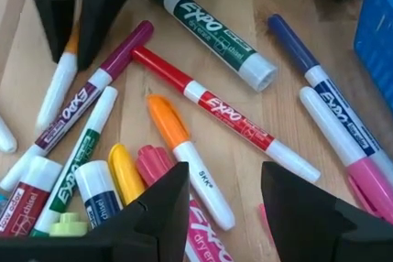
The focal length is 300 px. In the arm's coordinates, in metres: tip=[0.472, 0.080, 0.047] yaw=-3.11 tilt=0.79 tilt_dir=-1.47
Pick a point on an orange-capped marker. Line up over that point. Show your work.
Orange-capped marker: pixel (177, 141)
Spot straight below the gripper: (225, 197)
Offset right in the picture ≈ -0.026 m
Offset up in the picture ≈ 0.031 m
Picture right, in the arm's axes = (cos(yaw), sin(yaw)) = (cos(-3.11), sin(-3.11)) = (-1.000, -0.032)
Picture up, in the arm's axes = (-sin(yaw), cos(yaw)) = (0.032, -1.000)
Move = offset right × picture right + offset up × picture up = -0.026 × (-1.000, -0.032) + 0.031 × (0.032, -1.000) = (0.027, -0.030) m
New position = tip + move = (0.472, 0.080) + (0.027, -0.030) = (0.499, 0.050) m
Length of the move = √(0.027² + (-0.030)²) = 0.040 m
Lined up already (within 0.02 m)? 0.040 ≥ 0.02, so no
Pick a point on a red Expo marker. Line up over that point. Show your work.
Red Expo marker: pixel (218, 115)
Spot straight below the gripper: (225, 197)
Offset right in the picture ≈ -0.002 m
Offset up in the picture ≈ 0.048 m
Picture right, in the arm's axes = (cos(yaw), sin(yaw)) = (cos(-3.11), sin(-3.11)) = (-1.000, -0.032)
Picture up, in the arm's axes = (-sin(yaw), cos(yaw)) = (0.032, -1.000)
Move = offset right × picture right + offset up × picture up = -0.002 × (-1.000, -0.032) + 0.048 × (0.032, -1.000) = (0.004, -0.048) m
New position = tip + move = (0.472, 0.080) + (0.004, -0.048) = (0.476, 0.032) m
Length of the move = √(0.004² + (-0.048)²) = 0.048 m
Lined up already (within 0.02 m)? 0.048 ≥ 0.02, so no
